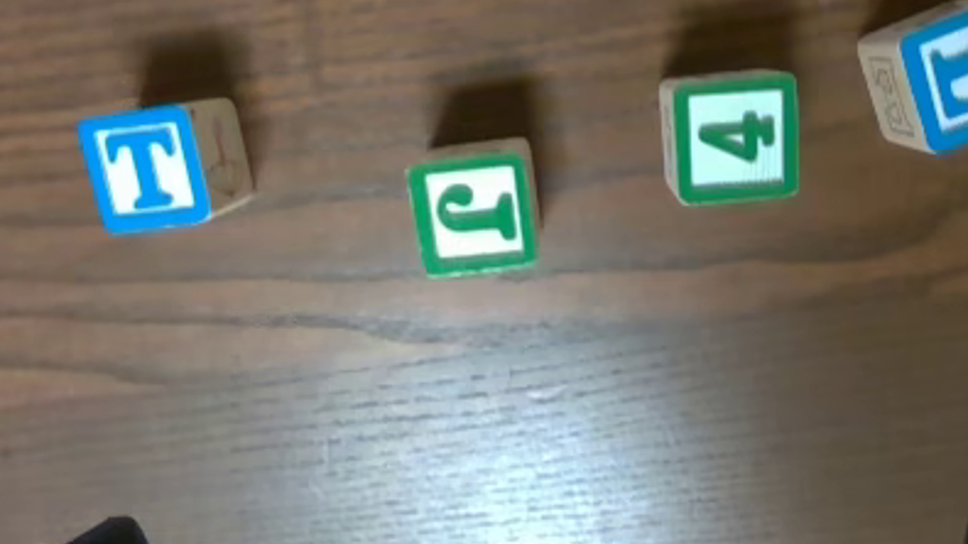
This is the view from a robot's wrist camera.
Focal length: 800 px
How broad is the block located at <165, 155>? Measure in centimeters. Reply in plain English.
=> I'd put it at 4.0 centimetres.
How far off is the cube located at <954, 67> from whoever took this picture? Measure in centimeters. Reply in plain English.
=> Its depth is about 18.9 centimetres.
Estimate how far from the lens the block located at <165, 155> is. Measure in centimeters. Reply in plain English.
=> The block located at <165, 155> sits about 20.3 centimetres away.
